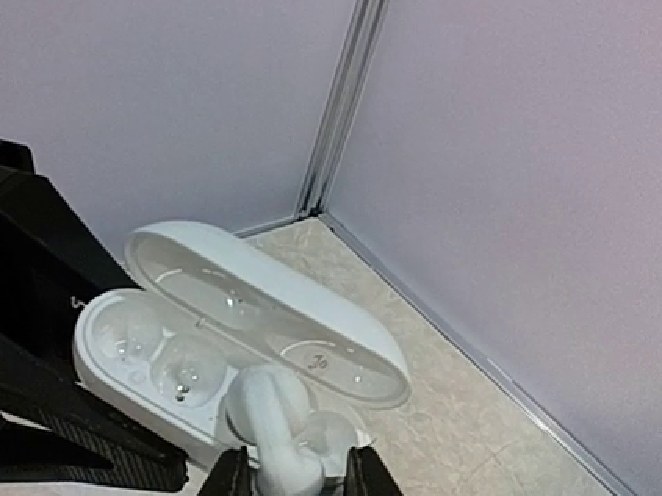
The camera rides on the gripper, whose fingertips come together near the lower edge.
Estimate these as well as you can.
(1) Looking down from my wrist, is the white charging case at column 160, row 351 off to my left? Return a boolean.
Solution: True
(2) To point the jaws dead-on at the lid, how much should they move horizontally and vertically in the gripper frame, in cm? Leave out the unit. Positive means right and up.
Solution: -0.9, +2.5
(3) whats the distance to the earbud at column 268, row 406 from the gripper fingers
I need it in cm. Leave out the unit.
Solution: 1.5
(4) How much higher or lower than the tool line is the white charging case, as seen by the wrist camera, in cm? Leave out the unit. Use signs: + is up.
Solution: +1.7
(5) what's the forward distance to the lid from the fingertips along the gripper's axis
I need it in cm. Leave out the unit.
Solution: 2.3
